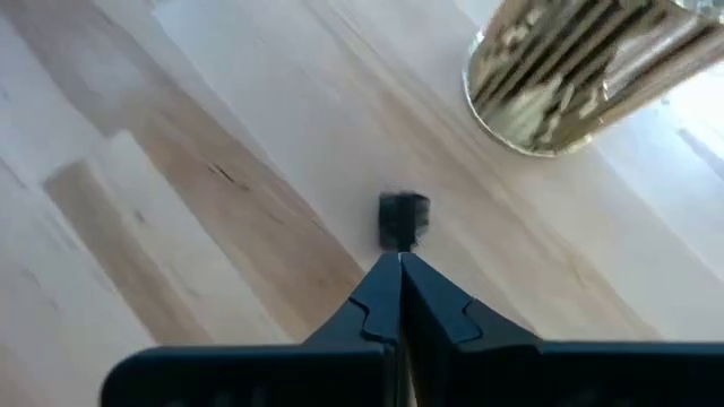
- From the viewpoint of this shot, is the spot at 536,260 under 30 centimetres away?
Options: No | Yes
- Yes
- Depth of the spot at 257,213 from the viewer?
Options: 4.9 centimetres | 17.0 centimetres | 2.6 centimetres | 9.1 centimetres
- 17.0 centimetres
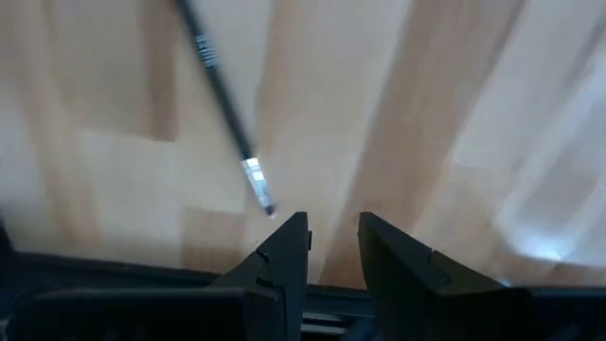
- From the viewpoint of this shot, is the spot at 29,143 under 35 centimetres away?
Options: Yes | No
- Yes
- Depth of the spot at 557,94 from the viewer?
Options: 13.9 centimetres | 27.2 centimetres
- 13.9 centimetres
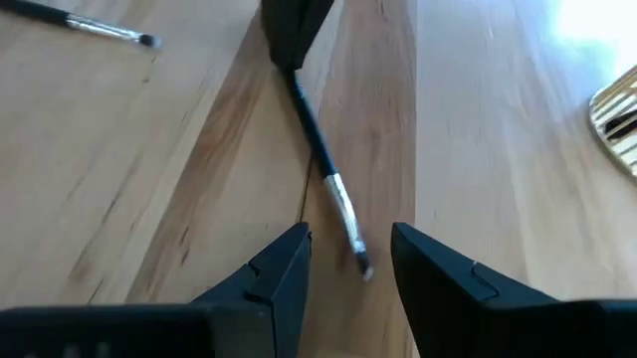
- From the viewpoint of this shot, is the spot at 41,72 under 20 centimetres away?
Options: Yes | No
- Yes
- Depth of the spot at 570,94 from the viewer?
Options: 7.8 centimetres | 1.6 centimetres | 17.0 centimetres | 3.6 centimetres
- 17.0 centimetres
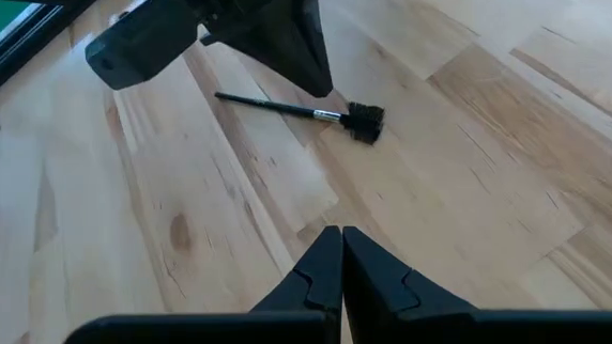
- From the viewpoint of this shot, is the spot at 11,307 under 10 centimetres away?
Options: Yes | No
- No
- Depth of the spot at 128,272 from the viewer?
Options: 10.2 centimetres | 16.3 centimetres | 26.0 centimetres
- 26.0 centimetres
